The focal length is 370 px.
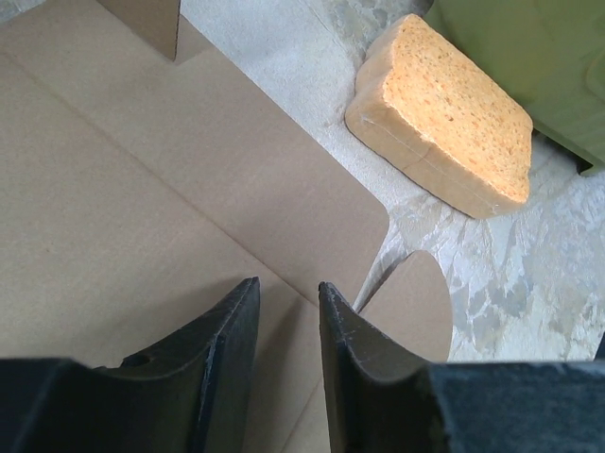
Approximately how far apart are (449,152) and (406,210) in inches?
1.53

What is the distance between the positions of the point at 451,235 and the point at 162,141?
0.16m

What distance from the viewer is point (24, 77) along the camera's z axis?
128mm

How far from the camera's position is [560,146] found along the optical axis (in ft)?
0.98

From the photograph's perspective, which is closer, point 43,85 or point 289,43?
point 43,85

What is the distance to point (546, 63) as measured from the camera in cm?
19.7

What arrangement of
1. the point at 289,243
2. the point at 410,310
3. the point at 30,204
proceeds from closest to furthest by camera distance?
the point at 30,204 < the point at 289,243 < the point at 410,310

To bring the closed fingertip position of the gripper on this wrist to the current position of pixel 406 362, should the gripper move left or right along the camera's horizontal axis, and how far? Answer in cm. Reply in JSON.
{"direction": "right", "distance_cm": 2.7}

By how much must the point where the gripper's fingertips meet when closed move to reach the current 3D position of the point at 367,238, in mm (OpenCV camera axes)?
(38, -20, 37)

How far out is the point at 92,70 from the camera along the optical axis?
0.14 meters

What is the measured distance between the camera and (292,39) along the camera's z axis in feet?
0.64

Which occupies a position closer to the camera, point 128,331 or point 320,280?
point 128,331

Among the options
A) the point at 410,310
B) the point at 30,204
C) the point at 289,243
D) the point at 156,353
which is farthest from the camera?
the point at 410,310

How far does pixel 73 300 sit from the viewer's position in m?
0.12

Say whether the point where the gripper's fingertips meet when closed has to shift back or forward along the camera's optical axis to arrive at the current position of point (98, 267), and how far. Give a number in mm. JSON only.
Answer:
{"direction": "back", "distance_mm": 21}

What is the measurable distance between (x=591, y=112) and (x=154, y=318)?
0.863ft

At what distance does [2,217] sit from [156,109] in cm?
6.6

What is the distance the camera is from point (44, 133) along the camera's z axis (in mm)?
128

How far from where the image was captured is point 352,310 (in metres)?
0.11

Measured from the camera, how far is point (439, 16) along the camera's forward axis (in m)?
0.22

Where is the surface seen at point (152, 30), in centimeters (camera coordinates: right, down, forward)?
(-6.4, -8.2, 15.0)

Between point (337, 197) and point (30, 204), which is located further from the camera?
point (337, 197)

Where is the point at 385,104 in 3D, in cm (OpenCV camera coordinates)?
(3.6, -5.9, 17.2)

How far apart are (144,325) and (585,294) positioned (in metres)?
0.30

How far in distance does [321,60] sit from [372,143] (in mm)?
54

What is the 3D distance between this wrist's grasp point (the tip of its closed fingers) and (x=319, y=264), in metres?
0.03

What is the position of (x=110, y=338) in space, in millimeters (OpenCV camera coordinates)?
(-68, 37, 125)
